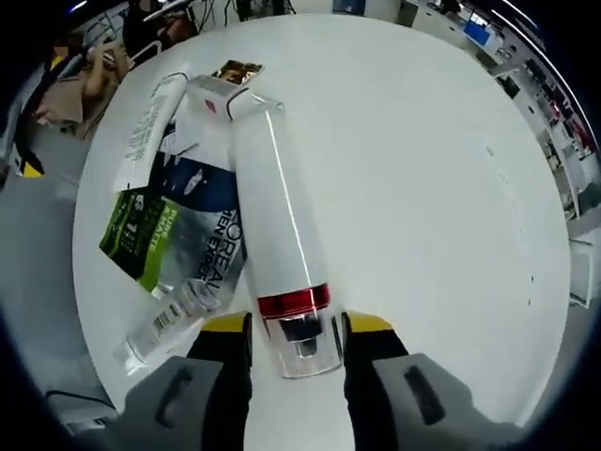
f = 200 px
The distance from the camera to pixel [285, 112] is 17 cm.
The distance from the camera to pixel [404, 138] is 16 cm.
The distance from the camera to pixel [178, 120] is 16 cm.
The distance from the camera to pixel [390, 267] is 13 cm.
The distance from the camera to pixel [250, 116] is 15 cm.
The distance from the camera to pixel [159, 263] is 13 cm.
